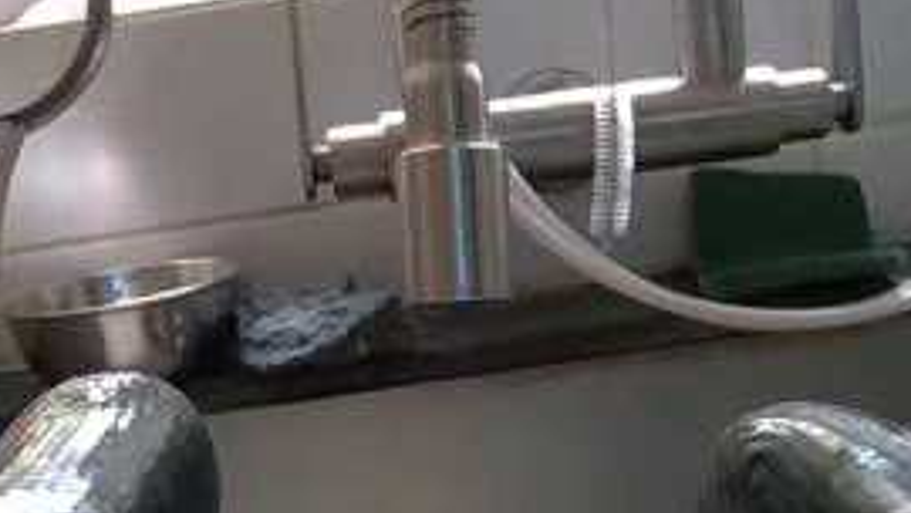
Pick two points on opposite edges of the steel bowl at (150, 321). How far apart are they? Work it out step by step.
Real size ≈ 7.6 cm
Edges: (17, 341), (234, 310)
Size in the image = √((234 - 17)² + (341 - 310)²) = 219 px
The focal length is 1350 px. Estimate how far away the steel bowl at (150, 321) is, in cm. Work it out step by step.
Depth = focal length × real size / size in the image = 1350 × 7.6 / 219 = 46.8 cm
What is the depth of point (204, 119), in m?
0.49
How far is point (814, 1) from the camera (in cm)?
46.6
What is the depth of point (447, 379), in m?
0.45
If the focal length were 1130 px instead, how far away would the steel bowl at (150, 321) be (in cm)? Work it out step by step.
Depth = focal length × real size / size in the image = 1130 × 7.6 / 219 = 39.2 cm
